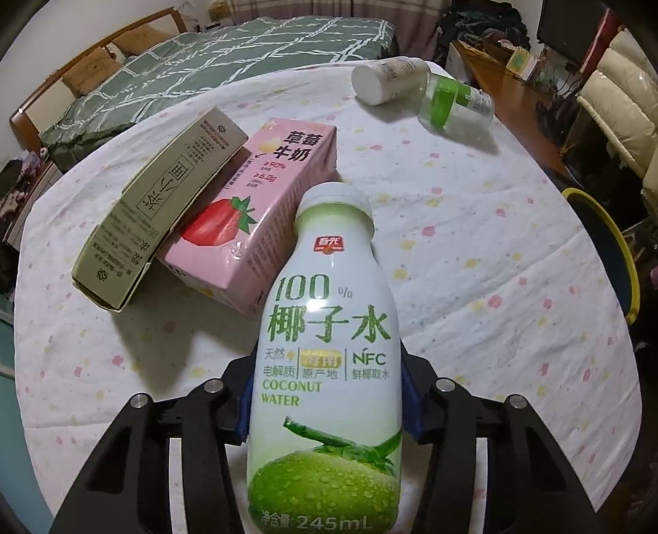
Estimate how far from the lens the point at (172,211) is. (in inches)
4.1 inches.
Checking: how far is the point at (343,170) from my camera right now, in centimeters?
18.2 centimeters.
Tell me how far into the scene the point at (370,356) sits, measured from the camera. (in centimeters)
7.5 centimeters.
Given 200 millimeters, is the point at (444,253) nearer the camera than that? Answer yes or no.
Yes.
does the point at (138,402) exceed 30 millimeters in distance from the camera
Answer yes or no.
Yes.
